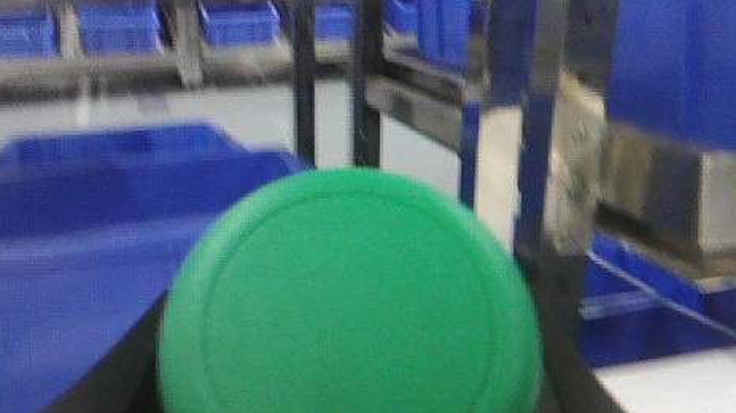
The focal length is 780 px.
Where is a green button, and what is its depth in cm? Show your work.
Pixel: (352, 343)
Endpoints: (159, 355), (539, 355)
Size in pixels = 539 - 159 = 380 px
True size: about 3.6 cm
Depth = focal length * true size / size in pixels = 780 * 3.6 / 380 = 7.4 cm
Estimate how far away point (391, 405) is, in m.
0.07
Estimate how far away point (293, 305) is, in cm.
7.6
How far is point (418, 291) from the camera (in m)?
0.08
